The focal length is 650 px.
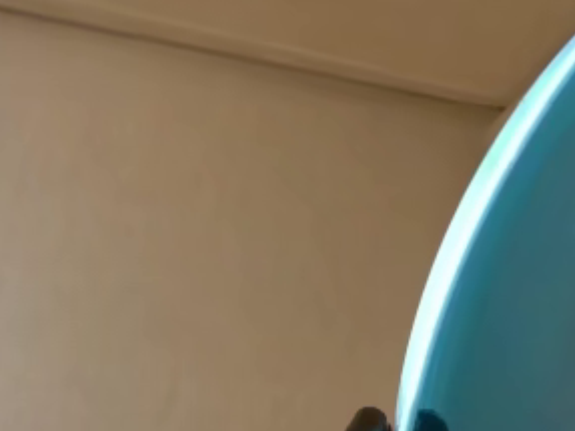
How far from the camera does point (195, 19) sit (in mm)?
741

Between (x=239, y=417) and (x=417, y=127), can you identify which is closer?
(x=239, y=417)

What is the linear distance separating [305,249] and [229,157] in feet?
0.468

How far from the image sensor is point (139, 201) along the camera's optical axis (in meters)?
0.769

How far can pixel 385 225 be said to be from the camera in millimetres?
794

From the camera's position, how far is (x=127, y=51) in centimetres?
82.2

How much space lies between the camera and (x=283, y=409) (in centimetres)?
71.9

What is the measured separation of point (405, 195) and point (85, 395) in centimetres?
42.1

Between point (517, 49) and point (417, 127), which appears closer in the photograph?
point (517, 49)

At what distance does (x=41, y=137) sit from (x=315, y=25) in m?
0.331

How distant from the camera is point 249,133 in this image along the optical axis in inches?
31.87

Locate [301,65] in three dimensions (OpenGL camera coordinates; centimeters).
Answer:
(2.0, 18.4, -80.2)

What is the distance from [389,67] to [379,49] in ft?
0.128

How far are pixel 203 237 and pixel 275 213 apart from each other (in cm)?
8.7

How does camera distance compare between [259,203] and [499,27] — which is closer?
[499,27]

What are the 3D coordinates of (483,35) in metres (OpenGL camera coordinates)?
(0.212, 0.195, -0.678)

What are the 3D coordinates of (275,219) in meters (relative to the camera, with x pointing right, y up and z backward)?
(-0.011, -0.004, -0.781)

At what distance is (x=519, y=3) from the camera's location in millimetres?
619

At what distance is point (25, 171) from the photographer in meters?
0.766

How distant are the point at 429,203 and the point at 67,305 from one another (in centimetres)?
42.9

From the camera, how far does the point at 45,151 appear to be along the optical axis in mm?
775
